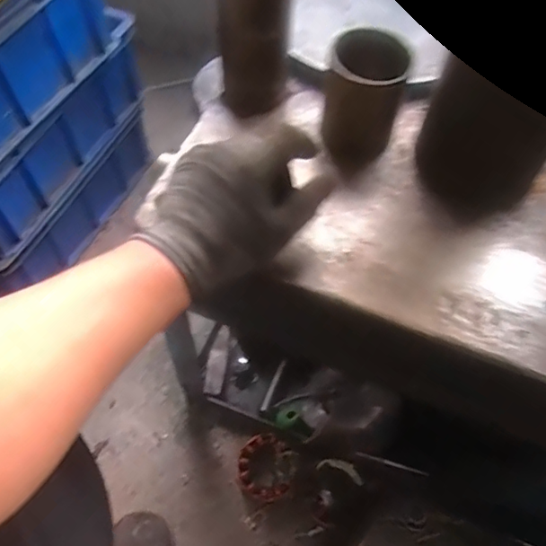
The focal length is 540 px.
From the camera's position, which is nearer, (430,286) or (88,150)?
(430,286)

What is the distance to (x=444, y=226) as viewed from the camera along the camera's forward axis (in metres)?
0.460

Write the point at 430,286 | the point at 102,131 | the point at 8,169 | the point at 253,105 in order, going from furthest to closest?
the point at 102,131
the point at 8,169
the point at 253,105
the point at 430,286

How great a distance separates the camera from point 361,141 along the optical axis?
19.08 inches

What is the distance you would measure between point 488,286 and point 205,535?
0.531 m

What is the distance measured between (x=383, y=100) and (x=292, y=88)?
102 millimetres

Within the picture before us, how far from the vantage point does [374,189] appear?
0.473 m

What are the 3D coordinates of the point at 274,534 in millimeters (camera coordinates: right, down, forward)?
(2, 355, 725)

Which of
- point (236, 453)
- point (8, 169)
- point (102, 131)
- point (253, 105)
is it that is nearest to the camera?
point (253, 105)

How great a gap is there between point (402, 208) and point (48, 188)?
1.867 ft

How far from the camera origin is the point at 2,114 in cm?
66.7

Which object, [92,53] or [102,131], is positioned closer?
[92,53]

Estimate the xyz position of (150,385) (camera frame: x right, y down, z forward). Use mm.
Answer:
(-188, 173, 820)

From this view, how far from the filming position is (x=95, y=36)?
742 millimetres

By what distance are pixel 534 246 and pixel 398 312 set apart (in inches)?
5.40

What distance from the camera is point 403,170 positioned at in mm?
485

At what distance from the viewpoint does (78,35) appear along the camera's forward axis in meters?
0.715

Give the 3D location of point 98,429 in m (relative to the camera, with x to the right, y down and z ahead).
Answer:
(-0.258, 0.231, 0.790)

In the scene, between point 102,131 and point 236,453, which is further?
point 102,131

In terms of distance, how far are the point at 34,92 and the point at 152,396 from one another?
457mm

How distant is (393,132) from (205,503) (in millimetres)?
557

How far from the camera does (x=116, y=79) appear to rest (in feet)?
2.793

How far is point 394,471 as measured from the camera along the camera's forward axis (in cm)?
75.7
